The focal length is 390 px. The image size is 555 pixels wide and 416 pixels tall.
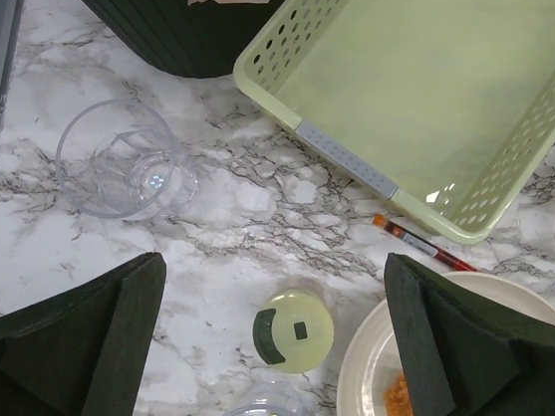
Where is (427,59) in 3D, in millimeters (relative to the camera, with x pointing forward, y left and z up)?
(352, -137, 136)

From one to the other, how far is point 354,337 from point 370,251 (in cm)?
7.5

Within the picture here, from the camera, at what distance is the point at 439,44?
0.353 meters

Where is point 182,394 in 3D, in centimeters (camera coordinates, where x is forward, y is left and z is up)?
(32.8, 8.0, -15.8)

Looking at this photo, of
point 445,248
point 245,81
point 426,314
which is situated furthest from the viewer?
point 445,248

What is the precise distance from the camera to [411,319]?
0.115 meters

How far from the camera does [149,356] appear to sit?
1.099 feet

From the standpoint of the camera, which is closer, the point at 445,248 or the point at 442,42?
the point at 445,248

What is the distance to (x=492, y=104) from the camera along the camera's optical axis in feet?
1.116

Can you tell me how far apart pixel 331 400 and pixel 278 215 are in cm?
16.1

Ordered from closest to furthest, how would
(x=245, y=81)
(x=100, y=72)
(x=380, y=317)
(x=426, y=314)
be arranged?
(x=426, y=314)
(x=245, y=81)
(x=380, y=317)
(x=100, y=72)

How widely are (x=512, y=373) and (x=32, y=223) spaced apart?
399 millimetres

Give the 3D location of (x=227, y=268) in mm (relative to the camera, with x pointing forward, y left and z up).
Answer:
(341, 43, -52)

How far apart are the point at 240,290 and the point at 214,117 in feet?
0.519

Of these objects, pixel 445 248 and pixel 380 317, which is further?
pixel 445 248

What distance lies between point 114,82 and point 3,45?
5.81 inches

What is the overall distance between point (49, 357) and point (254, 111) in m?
0.307

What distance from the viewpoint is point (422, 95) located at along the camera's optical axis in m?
0.347

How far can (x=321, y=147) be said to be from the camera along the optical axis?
265mm

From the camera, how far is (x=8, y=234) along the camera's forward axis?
1.190 feet

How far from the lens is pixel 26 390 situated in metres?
0.072

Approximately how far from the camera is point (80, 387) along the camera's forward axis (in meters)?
0.090

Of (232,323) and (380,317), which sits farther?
(232,323)
